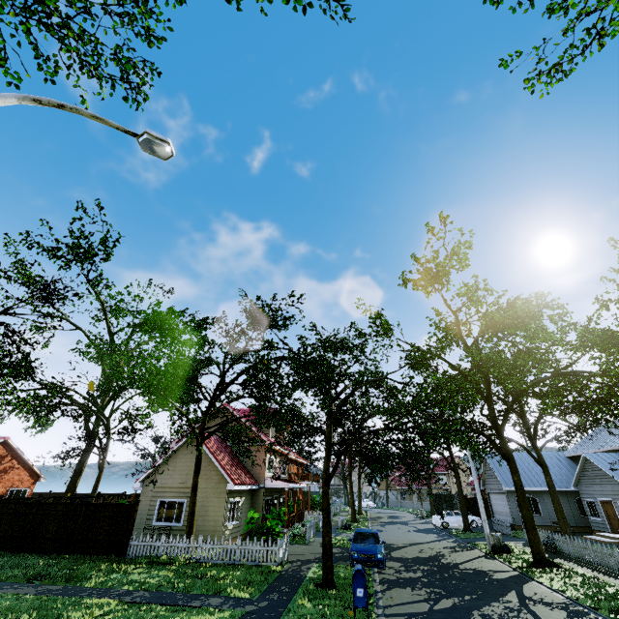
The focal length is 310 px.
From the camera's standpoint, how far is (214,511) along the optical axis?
1928 centimetres

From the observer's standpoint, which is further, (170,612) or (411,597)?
(411,597)

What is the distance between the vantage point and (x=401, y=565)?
52.5 feet

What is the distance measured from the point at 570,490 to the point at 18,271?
54212 millimetres

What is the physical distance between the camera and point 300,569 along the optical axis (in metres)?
14.5

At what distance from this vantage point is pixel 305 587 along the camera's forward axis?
11852 millimetres

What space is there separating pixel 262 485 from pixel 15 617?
16.4 m

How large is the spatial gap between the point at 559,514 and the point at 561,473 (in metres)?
10.8

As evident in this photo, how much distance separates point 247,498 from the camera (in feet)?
74.7

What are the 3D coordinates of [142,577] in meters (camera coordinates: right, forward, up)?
(-6.81, 12.62, -10.95)

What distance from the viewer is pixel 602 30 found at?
29.2 ft

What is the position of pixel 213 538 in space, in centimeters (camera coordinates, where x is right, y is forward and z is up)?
(-578, 1858, -1373)

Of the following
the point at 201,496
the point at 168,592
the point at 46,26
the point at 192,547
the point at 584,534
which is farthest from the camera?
the point at 584,534

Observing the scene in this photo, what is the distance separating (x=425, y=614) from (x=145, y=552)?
14901 mm

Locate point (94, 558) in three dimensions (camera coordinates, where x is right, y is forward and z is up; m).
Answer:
(-10.64, 15.30, -12.31)

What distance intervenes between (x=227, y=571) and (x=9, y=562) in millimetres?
10604

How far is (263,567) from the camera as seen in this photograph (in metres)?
13.8

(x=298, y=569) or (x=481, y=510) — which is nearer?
(x=298, y=569)

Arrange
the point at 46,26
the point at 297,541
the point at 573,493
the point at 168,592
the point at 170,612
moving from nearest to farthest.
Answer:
1. the point at 170,612
2. the point at 168,592
3. the point at 46,26
4. the point at 297,541
5. the point at 573,493

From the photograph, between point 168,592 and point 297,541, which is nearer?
point 168,592

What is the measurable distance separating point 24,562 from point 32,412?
18232 mm

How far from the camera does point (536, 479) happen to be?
29.5 m

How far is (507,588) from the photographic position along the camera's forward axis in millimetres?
12453
